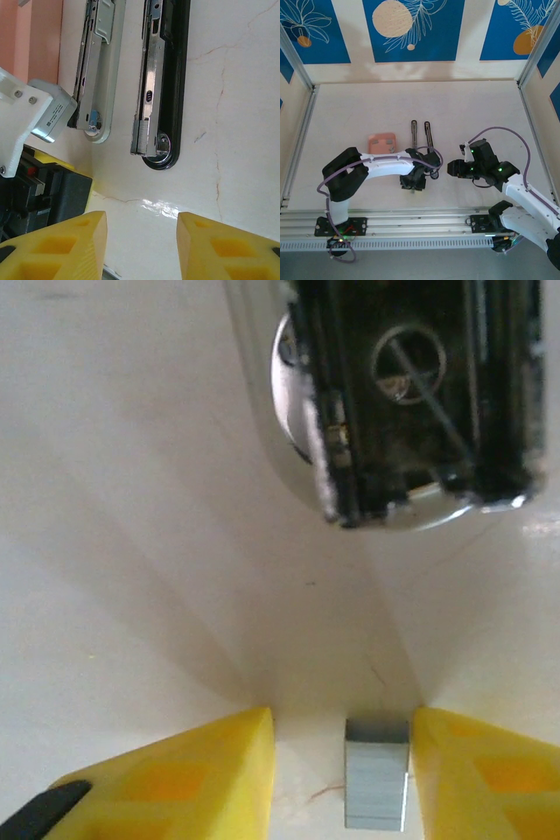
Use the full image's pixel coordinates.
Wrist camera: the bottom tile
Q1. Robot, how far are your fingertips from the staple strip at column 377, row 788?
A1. 0.6 in

